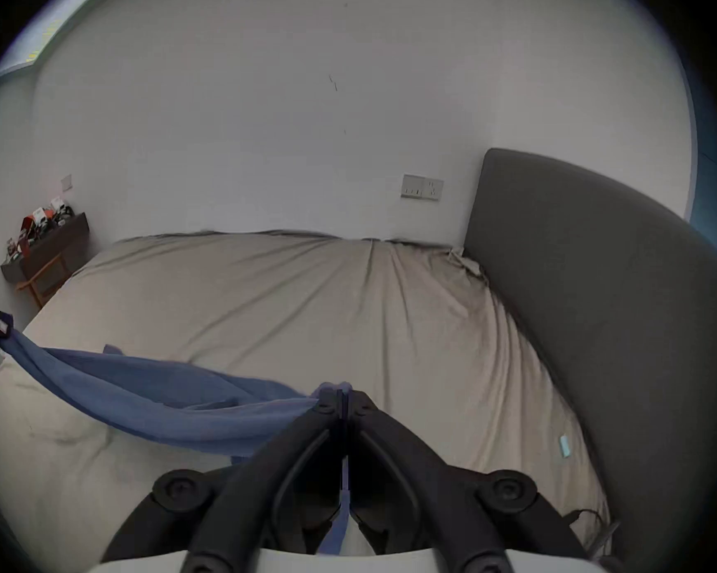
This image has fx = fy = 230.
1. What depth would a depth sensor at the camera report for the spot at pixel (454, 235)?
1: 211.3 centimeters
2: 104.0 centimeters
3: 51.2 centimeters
2
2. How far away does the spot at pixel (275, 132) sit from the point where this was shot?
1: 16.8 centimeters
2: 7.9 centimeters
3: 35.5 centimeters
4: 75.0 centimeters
4
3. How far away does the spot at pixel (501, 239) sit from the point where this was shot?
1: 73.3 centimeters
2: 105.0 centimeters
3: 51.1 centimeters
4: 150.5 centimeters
1
